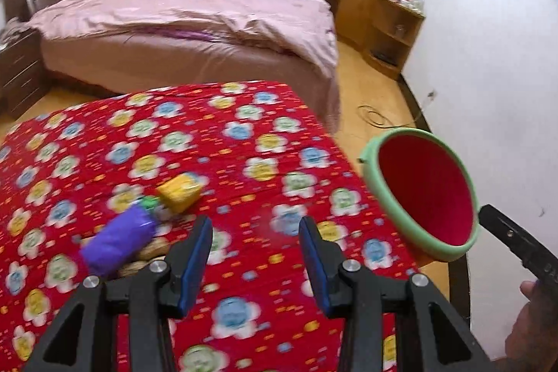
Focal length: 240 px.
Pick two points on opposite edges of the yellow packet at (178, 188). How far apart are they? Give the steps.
Actual size ~ 3.2 cm
Edges: (171, 179), (191, 205)
Apparent size = sqrt((191 - 171)**2 + (205 - 179)**2) = 33 px
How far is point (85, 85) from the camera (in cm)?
112.3
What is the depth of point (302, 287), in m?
0.192
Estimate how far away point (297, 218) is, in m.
0.242
